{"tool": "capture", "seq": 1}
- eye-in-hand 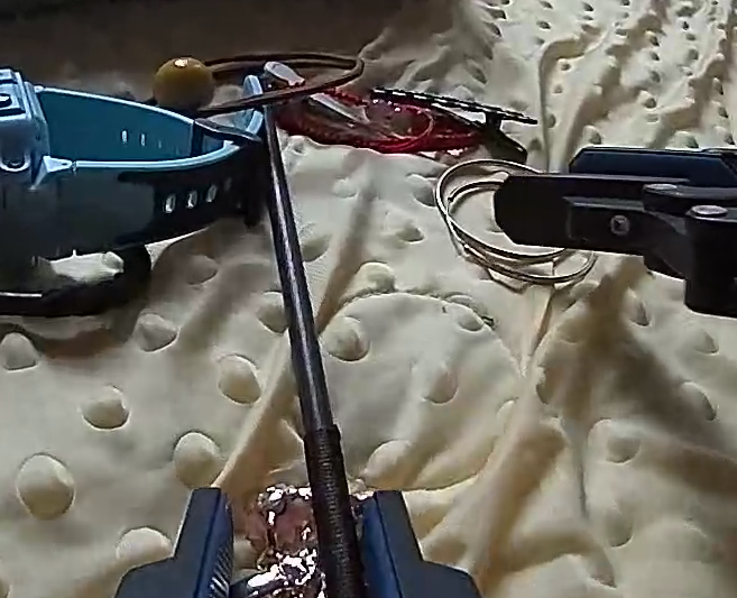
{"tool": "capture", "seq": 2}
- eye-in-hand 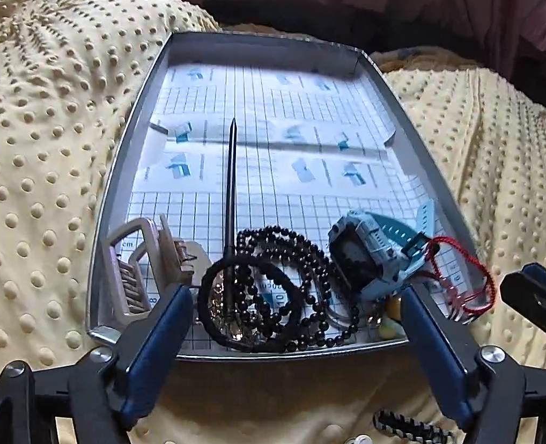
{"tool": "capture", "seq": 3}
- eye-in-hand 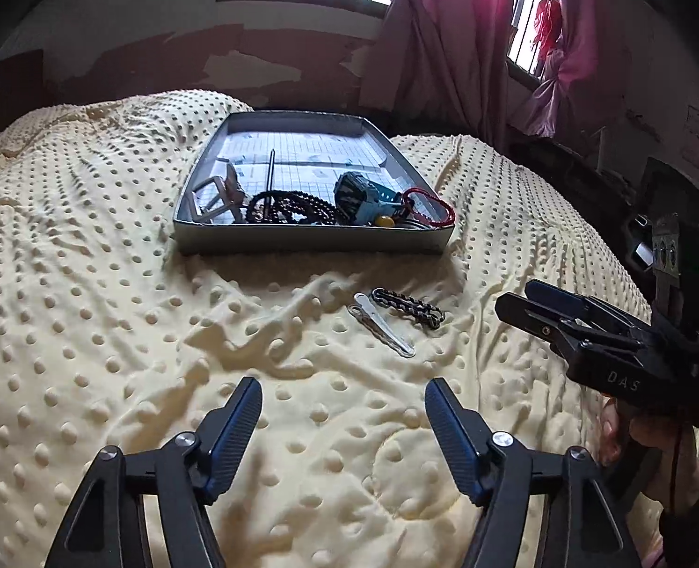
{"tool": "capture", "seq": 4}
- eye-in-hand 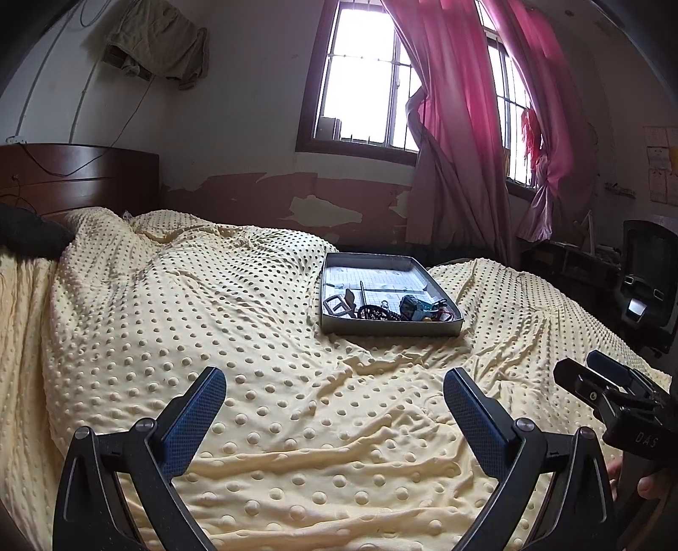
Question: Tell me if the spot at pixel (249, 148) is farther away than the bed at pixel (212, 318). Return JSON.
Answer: {"value": true}

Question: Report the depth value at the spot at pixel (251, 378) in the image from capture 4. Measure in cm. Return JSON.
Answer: {"value_cm": 24.2}

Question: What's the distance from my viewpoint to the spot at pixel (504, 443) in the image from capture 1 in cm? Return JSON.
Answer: {"value_cm": 13.3}

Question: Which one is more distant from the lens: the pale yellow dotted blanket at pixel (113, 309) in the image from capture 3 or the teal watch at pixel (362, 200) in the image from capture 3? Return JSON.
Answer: {"value": "teal watch"}

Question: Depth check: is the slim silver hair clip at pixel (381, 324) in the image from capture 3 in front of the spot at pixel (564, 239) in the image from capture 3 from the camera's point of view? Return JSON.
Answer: {"value": true}

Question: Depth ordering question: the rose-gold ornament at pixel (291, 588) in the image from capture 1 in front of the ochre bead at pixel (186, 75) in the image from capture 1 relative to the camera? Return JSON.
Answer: {"value": true}

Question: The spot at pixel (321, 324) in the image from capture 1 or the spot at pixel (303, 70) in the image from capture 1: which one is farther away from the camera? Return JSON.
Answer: {"value": "spot at pixel (303, 70) in the image from capture 1"}

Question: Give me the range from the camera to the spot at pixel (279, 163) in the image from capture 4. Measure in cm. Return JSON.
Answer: {"value_cm": 125.0}

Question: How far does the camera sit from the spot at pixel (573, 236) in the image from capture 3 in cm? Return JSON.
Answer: {"value_cm": 37.8}

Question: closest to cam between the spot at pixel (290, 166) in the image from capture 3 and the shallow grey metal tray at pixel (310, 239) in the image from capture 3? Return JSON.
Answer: {"value": "shallow grey metal tray at pixel (310, 239) in the image from capture 3"}

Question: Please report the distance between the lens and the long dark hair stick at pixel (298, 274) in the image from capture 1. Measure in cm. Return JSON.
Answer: {"value_cm": 14.7}

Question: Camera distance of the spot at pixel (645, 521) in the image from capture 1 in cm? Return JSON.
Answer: {"value_cm": 13.1}

